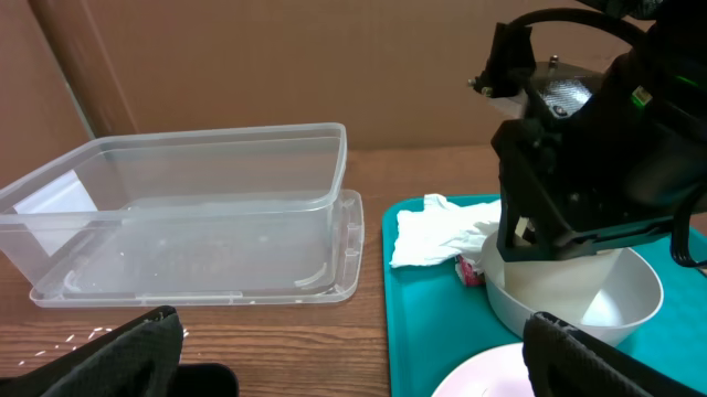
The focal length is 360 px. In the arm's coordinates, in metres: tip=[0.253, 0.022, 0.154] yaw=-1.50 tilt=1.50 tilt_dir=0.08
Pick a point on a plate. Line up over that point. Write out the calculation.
Plate: at (492, 374)
Going straight down, the gripper lands: below the picture
Error right in the picture ≈ 0.083 m
Error up in the picture ≈ 0.078 m
Picture right, in the arm's axes = (cos(yaw), sin(yaw)) = (cos(-1.50), sin(-1.50)) = (0.071, -0.997)
Picture up, in the arm's axes = (-sin(yaw), cos(yaw)) = (0.997, 0.071)
Move = error right · picture right + error up · picture up = 0.083 · (0.071, -0.997) + 0.078 · (0.997, 0.071) = (0.084, -0.077) m
Goal = tip + move = (0.253, 0.022) + (0.084, -0.077) = (0.337, -0.055) m
Length of the move = √(0.084² + (-0.077)²) = 0.114 m
Lined up to begin with (within 0.02 m)? 0.114 ≥ 0.02, so no
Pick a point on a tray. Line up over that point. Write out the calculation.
Tray: at (445, 326)
Going straight down, the gripper lands: below the picture
Error right in the picture ≈ 0.064 m
Error up in the picture ≈ 0.132 m
Picture right, in the arm's axes = (cos(yaw), sin(yaw)) = (cos(-1.50), sin(-1.50)) = (0.071, -0.997)
Picture up, in the arm's axes = (-sin(yaw), cos(yaw)) = (0.997, 0.071)
Move = error right · picture right + error up · picture up = 0.064 · (0.071, -0.997) + 0.132 · (0.997, 0.071) = (0.136, -0.054) m
Goal = tip + move = (0.253, 0.022) + (0.136, -0.054) = (0.389, -0.032) m
Length of the move = √(0.136² + (-0.054)²) = 0.146 m
Lined up to begin with (within 0.02 m)? 0.146 ≥ 0.02, so no
